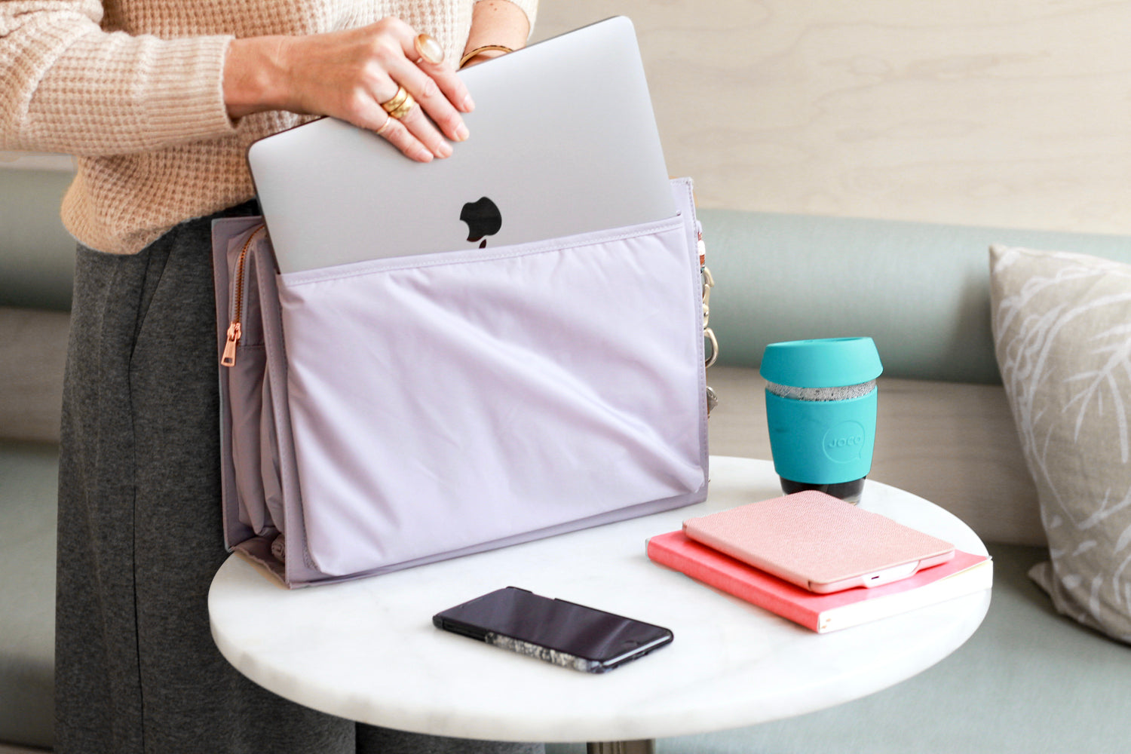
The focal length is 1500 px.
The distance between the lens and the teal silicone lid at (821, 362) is 115.6 cm.
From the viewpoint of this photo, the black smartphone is 96.5 cm away.
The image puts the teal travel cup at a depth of 116.3 cm.
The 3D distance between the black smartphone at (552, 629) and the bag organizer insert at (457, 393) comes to 19.9 cm.
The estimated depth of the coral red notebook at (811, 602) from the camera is 97.2 cm.
